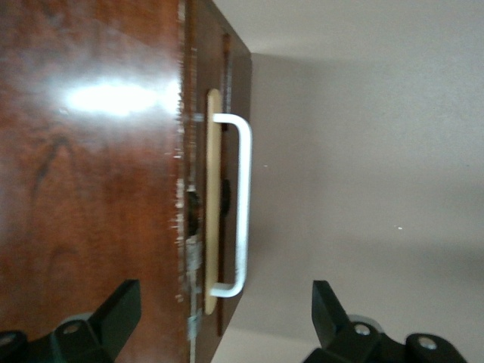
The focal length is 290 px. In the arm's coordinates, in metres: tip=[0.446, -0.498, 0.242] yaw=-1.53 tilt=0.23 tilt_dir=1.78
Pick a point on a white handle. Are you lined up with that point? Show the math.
White handle: pixel (221, 290)
Going straight down, the gripper lands at: (279, 206)
Gap right in the image ≈ -0.035 m
Gap up in the image ≈ -0.049 m
Image right, in the arm's axes = (cos(yaw), sin(yaw)) = (cos(-1.53), sin(-1.53)) = (0.041, -0.999)
Image up, in the arm's axes = (-sin(yaw), cos(yaw)) = (0.999, 0.041)
Move = gap right · image right + gap up · image up = -0.035 · (0.041, -0.999) + (-0.049) · (0.999, 0.041) = (-0.050, 0.033) m
Target = tip + move = (0.446, -0.498) + (-0.050, 0.033) = (0.396, -0.465) m
Distance to move = √((-0.050)² + 0.033²) = 0.060 m
Lined up (within 0.02 m)? 0.060 ≥ 0.02, so no
